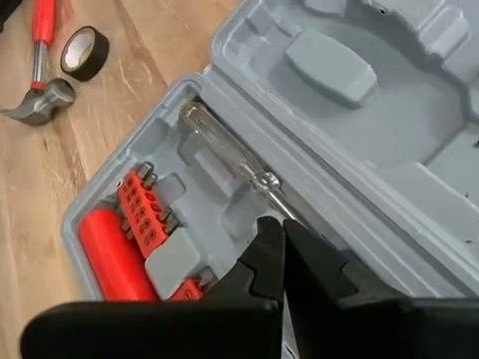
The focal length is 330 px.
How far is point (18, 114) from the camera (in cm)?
26.7
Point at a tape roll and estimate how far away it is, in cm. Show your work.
Location: (85, 54)
Endpoints: (70, 75), (99, 32)
Size in pixels = √((99 - 70)² + (75 - 32)²) = 52 px
Physical size ≈ 4.1 cm
Distance from the camera = focal length · physical size / size in pixels = 330 · 4.1 / 52 = 26.0 cm
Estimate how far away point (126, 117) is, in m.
0.23
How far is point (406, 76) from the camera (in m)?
0.14
